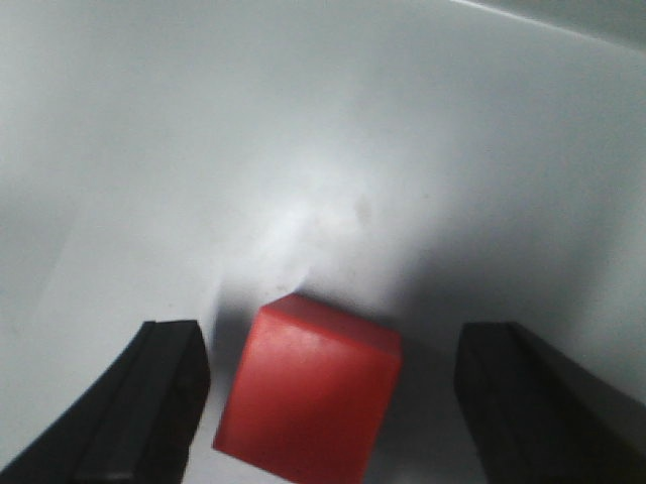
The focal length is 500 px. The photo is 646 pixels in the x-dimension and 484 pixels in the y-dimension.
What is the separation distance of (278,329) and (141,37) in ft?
0.341

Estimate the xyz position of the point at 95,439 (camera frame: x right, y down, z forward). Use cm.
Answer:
(-3.5, 3.3, 7.8)

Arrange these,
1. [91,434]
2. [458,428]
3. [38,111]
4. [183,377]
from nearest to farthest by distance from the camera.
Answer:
[91,434] → [183,377] → [458,428] → [38,111]

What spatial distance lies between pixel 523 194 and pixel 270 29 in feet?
0.289

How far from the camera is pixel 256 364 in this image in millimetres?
111

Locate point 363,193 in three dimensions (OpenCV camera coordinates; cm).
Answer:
(1.2, -0.9, 14.6)

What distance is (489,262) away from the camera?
0.140 m

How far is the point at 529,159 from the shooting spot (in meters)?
0.140

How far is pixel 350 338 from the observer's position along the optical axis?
0.110 meters

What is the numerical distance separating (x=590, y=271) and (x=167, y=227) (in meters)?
0.121

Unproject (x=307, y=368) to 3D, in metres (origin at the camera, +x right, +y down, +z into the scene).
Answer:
(-0.003, 0.031, 0.109)

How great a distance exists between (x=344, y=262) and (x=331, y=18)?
2.84 inches

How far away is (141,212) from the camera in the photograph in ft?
0.499

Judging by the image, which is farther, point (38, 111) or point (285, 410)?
point (38, 111)

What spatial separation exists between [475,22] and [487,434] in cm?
10.9

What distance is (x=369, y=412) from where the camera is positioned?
106mm

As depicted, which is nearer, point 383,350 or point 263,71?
point 383,350

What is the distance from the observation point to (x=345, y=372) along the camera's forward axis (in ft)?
0.353

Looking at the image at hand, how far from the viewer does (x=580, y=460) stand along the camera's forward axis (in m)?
0.074

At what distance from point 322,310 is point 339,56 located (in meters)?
0.074

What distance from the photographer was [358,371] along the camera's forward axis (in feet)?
0.352

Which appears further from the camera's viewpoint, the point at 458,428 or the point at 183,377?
the point at 458,428

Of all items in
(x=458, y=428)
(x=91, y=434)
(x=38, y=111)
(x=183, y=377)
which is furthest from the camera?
(x=38, y=111)
